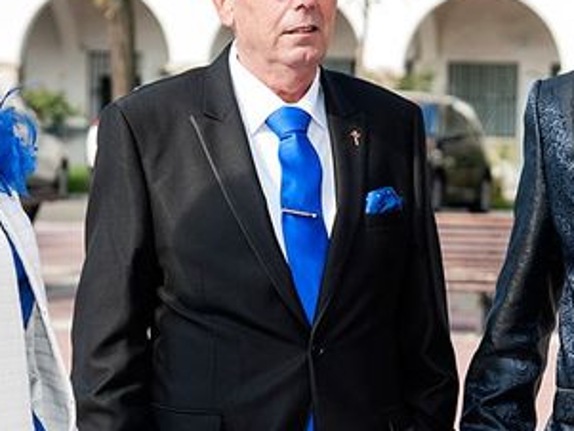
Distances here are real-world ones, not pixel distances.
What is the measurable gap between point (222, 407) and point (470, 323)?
1403 centimetres

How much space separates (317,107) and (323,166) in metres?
0.13

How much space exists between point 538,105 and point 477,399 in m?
0.56

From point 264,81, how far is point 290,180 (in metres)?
0.22

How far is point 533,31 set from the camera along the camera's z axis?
44.5 meters

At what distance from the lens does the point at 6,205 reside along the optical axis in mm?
3638

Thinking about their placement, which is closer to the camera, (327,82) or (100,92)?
(327,82)

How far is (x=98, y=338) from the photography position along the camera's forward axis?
4431mm

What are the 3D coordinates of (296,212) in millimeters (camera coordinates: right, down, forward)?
(18, -5, 4462)

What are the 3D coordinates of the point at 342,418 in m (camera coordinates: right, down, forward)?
(0.10, 0.38, 4.35)

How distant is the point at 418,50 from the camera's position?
44.6m

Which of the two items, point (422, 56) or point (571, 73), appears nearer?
point (571, 73)

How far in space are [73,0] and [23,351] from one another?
43377 millimetres

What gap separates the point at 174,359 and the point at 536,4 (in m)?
38.6

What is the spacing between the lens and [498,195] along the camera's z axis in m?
34.8

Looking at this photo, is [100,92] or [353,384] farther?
[100,92]

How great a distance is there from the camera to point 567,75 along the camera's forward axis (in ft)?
14.2

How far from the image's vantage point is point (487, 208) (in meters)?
32.0

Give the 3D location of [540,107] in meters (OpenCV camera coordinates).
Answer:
(0.47, -0.20, 4.34)

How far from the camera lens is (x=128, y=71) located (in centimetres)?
2021

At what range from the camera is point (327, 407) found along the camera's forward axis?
4.34m
